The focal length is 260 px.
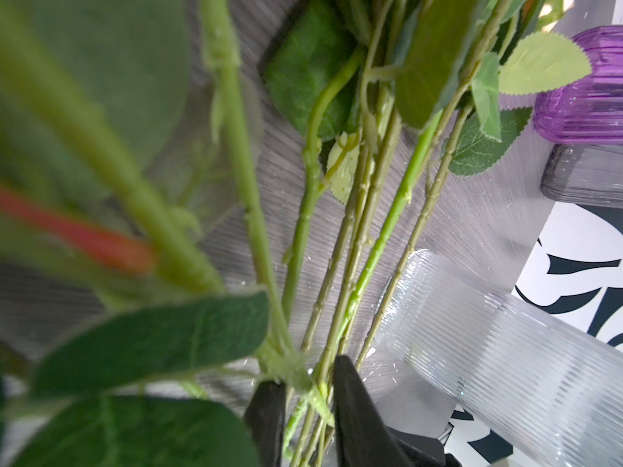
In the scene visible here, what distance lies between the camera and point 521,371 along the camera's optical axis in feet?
0.515

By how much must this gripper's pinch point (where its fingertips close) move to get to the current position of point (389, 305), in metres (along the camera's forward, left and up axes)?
(0.111, -0.063, -0.005)

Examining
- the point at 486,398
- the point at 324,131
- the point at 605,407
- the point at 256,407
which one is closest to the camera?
the point at 256,407

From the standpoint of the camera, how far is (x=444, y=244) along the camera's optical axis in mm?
251

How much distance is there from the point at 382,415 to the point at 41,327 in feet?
1.051

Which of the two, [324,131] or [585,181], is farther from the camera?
[585,181]

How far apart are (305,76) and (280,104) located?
0.012 meters

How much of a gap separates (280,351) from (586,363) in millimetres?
169

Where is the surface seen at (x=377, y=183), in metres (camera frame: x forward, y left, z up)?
(0.095, -0.024, 0.017)

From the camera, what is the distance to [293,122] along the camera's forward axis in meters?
0.090

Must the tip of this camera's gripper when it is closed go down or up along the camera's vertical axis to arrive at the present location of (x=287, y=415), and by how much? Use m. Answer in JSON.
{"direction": "down", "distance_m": 0.060}

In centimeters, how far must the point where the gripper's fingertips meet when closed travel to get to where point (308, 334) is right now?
5.9

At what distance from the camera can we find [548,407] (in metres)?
0.148

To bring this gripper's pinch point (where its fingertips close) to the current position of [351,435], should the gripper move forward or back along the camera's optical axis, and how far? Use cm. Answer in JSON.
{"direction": "back", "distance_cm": 3.2}

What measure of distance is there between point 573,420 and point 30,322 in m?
0.237

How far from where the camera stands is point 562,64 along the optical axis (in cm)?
13.2

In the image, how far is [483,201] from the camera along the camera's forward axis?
28.0 centimetres

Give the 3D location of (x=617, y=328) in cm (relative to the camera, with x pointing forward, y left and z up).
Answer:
(52.6, -60.0, -17.4)

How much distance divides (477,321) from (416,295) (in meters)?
0.040

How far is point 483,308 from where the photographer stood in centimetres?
17.4

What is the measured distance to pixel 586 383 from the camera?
141 millimetres

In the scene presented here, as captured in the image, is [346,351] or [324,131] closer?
[324,131]

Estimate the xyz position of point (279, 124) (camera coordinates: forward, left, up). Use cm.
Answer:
(10.0, 1.2, 4.0)

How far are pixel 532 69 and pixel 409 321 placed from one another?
16.0 cm

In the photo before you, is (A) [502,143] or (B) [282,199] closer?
(B) [282,199]

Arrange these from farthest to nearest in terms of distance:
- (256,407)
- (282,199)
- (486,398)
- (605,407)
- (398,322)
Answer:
1. (398,322)
2. (486,398)
3. (605,407)
4. (282,199)
5. (256,407)

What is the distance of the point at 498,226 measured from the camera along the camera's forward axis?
0.350 meters
